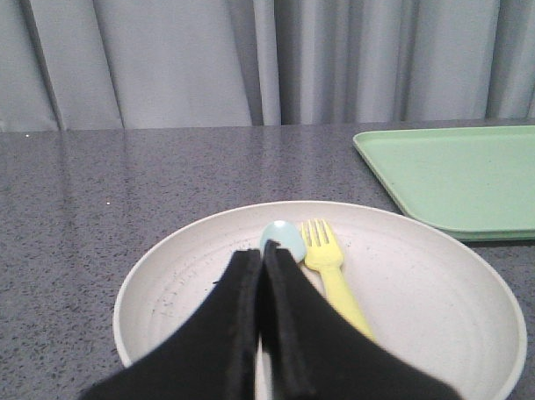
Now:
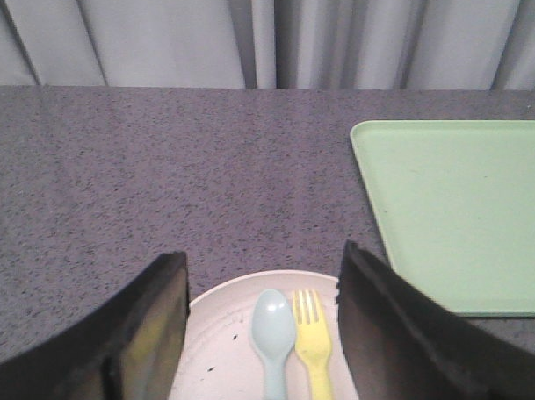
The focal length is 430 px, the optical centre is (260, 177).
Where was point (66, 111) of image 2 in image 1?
[85, 145]
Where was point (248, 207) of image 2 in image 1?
[255, 187]
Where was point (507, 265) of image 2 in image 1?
[525, 206]
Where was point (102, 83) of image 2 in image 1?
[120, 127]
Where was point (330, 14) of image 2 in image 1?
[326, 58]
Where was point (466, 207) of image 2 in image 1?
[475, 176]
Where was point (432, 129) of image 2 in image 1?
[433, 137]
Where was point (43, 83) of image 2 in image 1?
[65, 128]
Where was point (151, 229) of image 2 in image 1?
[159, 202]
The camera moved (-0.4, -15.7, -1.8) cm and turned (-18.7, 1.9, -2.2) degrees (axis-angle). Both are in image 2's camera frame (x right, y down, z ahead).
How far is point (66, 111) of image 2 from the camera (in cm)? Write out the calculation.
Match in image 1: (85, 145)
Lens distortion: small
Corrected for the turn = (85, 145) rotated by (18.7, -1.9, 2.2) degrees = (56, -15)
Shift in y = -15 - 111 = -126 px
Pixels from centre = -15 - 177 = -192 px
Depth = (focal length * move down - pixels from centre * move ahead) / shift = (430 * (-15.7) - (-192) * (-1.8)) / (-126) = (-6751 - 345.6) / (-126) = -7096.6 / (-126) = 56.3 cm
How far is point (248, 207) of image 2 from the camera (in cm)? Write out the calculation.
Match in image 1: (255, 187)
Lens distortion: small
Corrected for the turn = (255, 187) rotated by (18.7, -1.9, 2.2) degrees = (242, 42)
Shift in y = 42 - 207 = -165 px
Pixels from centre = 42 - 177 = -135 px
Depth = (focal length * move down - pixels from centre * move ahead) / shift = (430 * (-15.7) - (-135) * (-1.8)) / (-165) = (-6751 - 243) / (-165) = -6994 / (-165) = 42.4 cm
